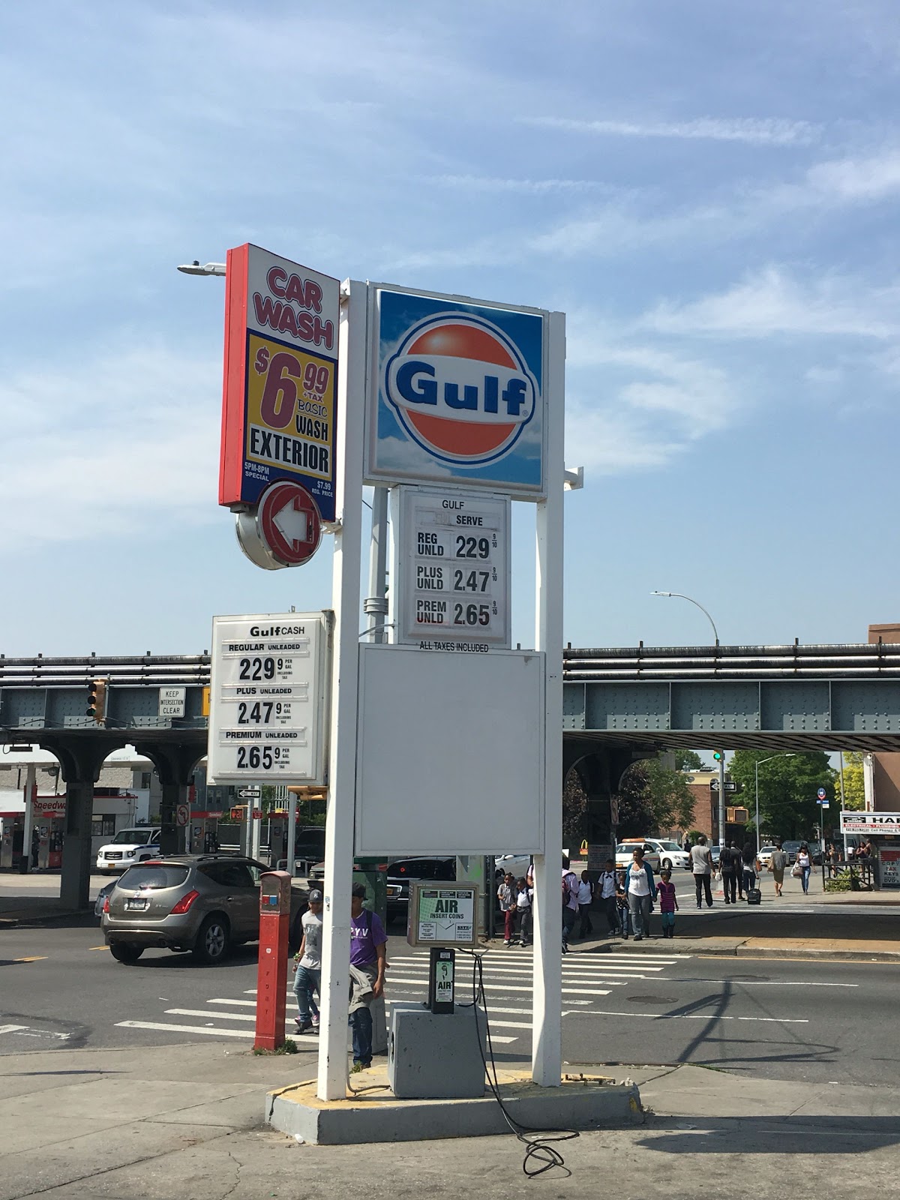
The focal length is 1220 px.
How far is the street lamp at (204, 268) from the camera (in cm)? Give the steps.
Edges: (177, 267), (226, 271)
Physical size ≈ 37.5 cm
Apparent size = √((226 - 177)² + (271 - 267)²) = 49 px
Distance = focal length × physical size / apparent size = 1220 × 37.5 / 49 = 933.7 cm
